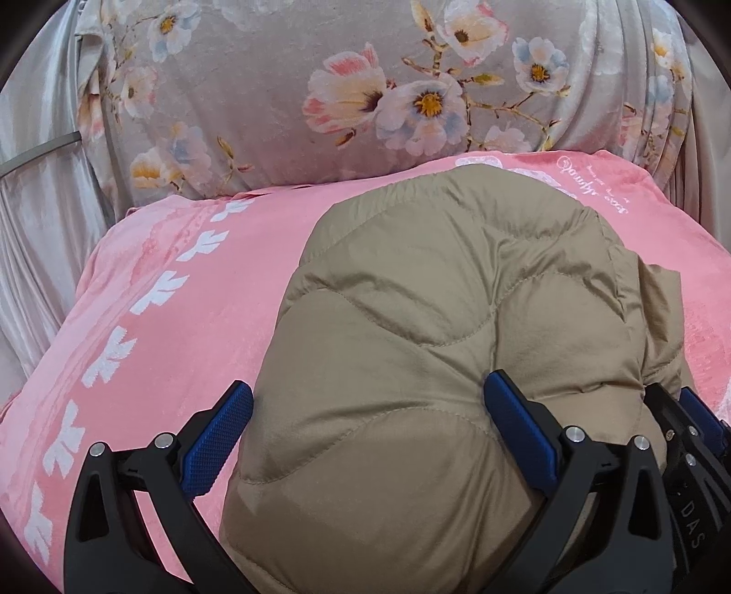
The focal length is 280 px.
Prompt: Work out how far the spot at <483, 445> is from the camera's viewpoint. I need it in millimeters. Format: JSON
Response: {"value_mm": 83}

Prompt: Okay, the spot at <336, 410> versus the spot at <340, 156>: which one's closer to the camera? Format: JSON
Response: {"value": "spot at <336, 410>"}

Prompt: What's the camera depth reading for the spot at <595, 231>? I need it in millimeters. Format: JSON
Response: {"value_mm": 118}

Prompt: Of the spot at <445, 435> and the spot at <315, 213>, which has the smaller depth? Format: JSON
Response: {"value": "spot at <445, 435>"}

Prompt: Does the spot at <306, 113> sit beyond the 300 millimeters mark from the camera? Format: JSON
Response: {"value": true}

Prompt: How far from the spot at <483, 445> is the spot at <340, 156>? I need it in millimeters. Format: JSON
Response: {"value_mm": 627}

